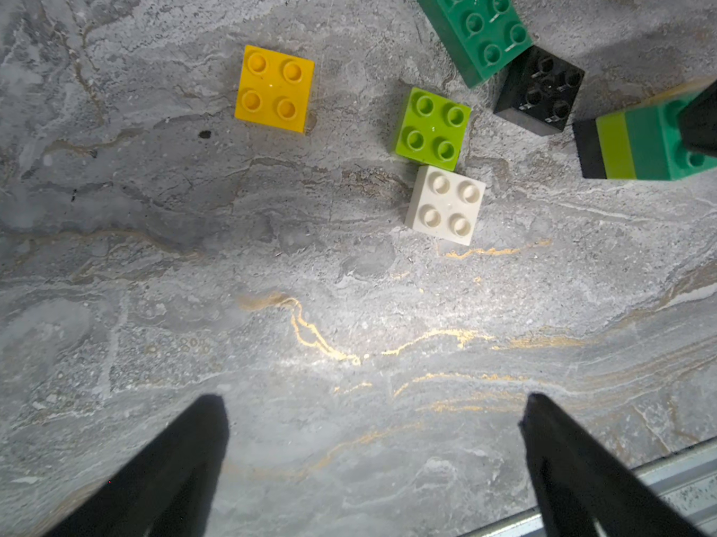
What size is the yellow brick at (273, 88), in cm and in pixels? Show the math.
True size: about 3.2 cm
Edge pixels: (239, 83), (310, 95)
Size in the image = sqrt((310 - 239)^2 + (95 - 83)^2) = 72 px
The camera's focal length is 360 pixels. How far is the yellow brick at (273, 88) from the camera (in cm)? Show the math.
Distance = focal length * true size / size in the image = 360 * 3.2 / 72 = 16.0 cm
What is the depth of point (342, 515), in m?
0.210
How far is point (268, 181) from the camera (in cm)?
18.8
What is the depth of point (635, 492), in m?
0.063
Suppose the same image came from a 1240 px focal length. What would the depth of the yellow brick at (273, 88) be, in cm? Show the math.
Distance = focal length * true size / size in the image = 1240 * 3.2 / 72 = 55.1 cm
